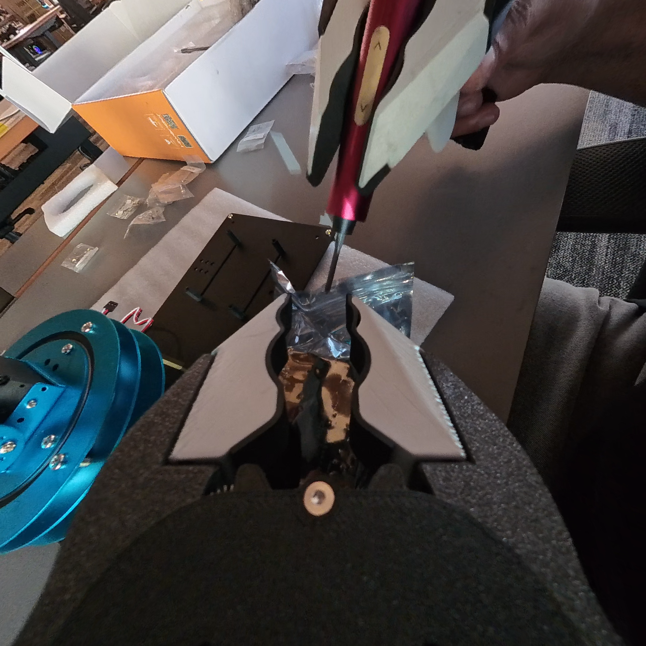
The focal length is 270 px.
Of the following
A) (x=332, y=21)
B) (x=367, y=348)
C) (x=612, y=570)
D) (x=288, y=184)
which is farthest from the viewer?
(x=288, y=184)

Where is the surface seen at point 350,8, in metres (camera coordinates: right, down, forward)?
(0.012, -0.134, 0.116)

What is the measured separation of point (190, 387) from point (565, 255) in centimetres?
117.8

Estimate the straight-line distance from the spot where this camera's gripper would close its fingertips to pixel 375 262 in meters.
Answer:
0.076

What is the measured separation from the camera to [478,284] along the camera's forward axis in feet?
0.589

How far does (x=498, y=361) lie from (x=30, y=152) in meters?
1.522

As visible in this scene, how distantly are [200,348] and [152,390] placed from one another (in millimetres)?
66

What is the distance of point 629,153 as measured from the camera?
8.68 inches

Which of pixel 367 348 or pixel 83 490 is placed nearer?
pixel 367 348

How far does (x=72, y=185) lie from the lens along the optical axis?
48.0 centimetres

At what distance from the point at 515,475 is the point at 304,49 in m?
0.584

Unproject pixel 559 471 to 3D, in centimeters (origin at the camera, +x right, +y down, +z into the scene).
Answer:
(17.8, 11.2, 20.4)

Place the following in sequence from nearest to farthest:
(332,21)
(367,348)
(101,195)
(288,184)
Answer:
1. (367,348)
2. (332,21)
3. (288,184)
4. (101,195)

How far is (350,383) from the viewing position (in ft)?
0.547

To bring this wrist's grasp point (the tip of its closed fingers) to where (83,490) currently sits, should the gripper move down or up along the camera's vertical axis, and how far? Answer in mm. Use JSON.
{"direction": "down", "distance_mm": 89}

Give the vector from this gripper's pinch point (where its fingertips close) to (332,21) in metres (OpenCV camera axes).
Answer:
(0.004, -0.119, -0.033)

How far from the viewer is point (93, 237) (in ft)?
1.283

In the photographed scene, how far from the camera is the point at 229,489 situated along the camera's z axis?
66 mm

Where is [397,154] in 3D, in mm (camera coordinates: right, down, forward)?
(29, -66, 107)

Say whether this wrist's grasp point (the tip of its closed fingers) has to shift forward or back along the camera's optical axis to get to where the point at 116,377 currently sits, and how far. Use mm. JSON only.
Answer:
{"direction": "back", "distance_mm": 22}

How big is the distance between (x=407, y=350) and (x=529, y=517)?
0.052m

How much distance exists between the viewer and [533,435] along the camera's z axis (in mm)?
219

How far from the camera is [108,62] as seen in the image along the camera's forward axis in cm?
65.3

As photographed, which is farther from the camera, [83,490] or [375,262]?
[375,262]

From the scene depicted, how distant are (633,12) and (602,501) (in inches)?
11.44

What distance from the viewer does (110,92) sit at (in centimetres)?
45.5

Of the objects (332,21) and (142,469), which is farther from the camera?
(332,21)
